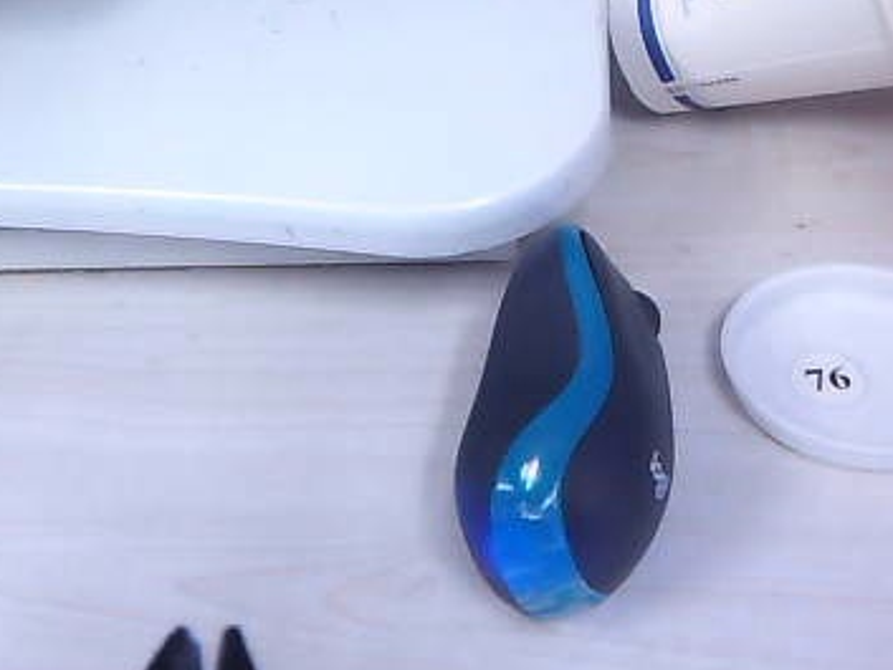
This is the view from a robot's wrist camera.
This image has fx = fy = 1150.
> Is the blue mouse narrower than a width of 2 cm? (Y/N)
N
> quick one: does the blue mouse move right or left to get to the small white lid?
right
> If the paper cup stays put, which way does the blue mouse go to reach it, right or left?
right
